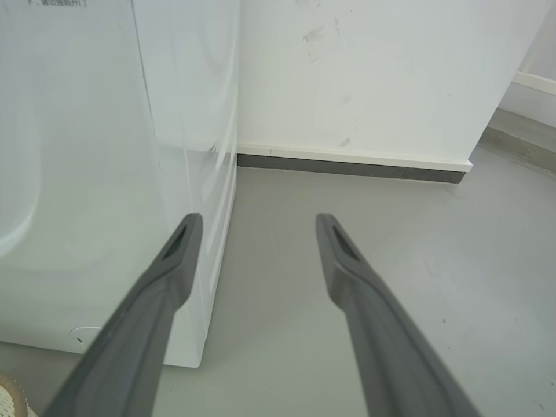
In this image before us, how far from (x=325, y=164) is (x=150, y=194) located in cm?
71.2

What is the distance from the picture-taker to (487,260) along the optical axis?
0.68m

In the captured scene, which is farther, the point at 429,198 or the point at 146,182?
the point at 429,198

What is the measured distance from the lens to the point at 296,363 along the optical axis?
0.46 meters

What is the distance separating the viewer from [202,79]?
0.900ft

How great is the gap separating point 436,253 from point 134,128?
0.70m

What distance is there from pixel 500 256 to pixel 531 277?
71mm

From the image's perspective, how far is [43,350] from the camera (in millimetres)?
405

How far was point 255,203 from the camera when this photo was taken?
0.74 meters

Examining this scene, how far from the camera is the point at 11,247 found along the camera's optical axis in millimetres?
229

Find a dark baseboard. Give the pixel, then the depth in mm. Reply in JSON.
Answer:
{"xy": [348, 168], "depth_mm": 861}

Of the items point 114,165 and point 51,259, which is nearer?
point 114,165

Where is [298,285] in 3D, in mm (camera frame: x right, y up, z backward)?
(39, -154, -574)

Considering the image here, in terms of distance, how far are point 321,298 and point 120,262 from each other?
0.41m

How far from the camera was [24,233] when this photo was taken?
216 millimetres

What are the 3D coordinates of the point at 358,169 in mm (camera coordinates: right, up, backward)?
(237, 115, -863)

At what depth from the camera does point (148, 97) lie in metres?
0.15

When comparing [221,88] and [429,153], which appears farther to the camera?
[429,153]

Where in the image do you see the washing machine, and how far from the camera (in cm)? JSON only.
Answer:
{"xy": [59, 174], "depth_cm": 17.6}
